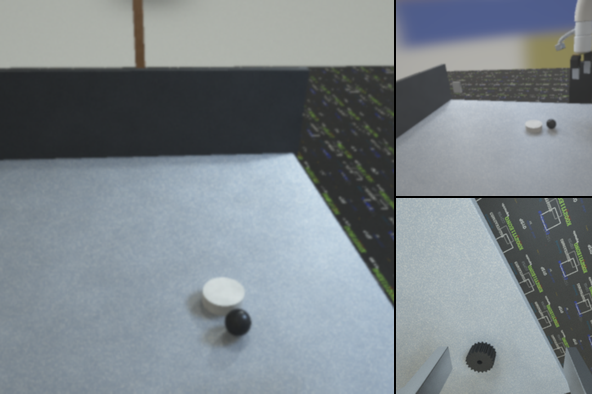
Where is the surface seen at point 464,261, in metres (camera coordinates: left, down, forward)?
(0.038, -0.047, 0.223)

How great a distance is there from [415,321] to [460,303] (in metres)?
0.085

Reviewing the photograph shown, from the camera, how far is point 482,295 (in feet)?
0.777

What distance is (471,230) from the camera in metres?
0.205

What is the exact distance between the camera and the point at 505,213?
94.0 cm

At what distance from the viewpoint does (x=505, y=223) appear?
96.1cm

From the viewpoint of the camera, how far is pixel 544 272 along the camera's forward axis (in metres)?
1.022

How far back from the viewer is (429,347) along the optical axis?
0.969 feet

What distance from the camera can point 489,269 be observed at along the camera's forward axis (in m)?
0.220

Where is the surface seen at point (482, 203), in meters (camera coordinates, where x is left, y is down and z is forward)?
(0.062, -0.556, 0.948)

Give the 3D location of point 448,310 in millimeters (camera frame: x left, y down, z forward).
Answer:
(68, 23, 258)

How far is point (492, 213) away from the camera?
3.140ft

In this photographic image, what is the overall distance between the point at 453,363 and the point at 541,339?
0.168 metres

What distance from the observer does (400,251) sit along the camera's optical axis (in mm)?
235
